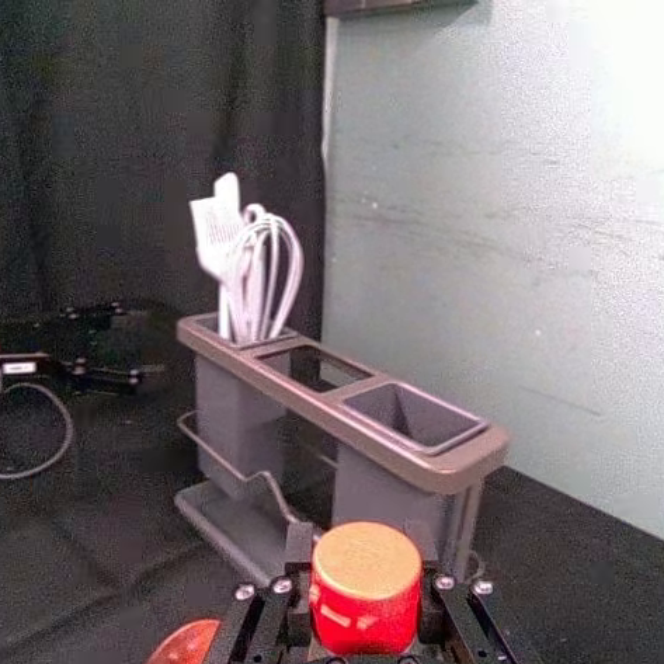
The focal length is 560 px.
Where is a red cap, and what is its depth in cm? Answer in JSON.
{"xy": [367, 565], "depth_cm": 12.9}
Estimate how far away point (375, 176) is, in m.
0.930
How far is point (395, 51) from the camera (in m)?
0.850
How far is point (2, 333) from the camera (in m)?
0.442
